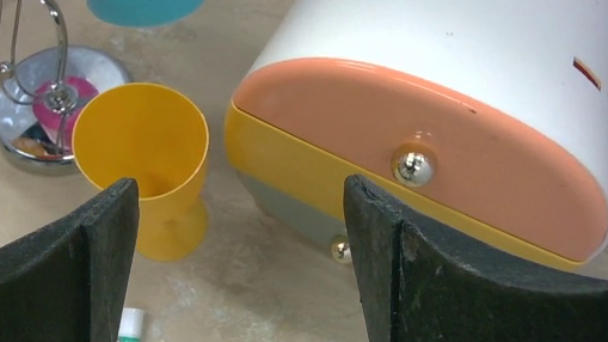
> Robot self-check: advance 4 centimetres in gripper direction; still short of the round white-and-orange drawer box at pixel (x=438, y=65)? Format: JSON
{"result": true}
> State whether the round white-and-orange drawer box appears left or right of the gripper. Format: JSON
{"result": "right"}
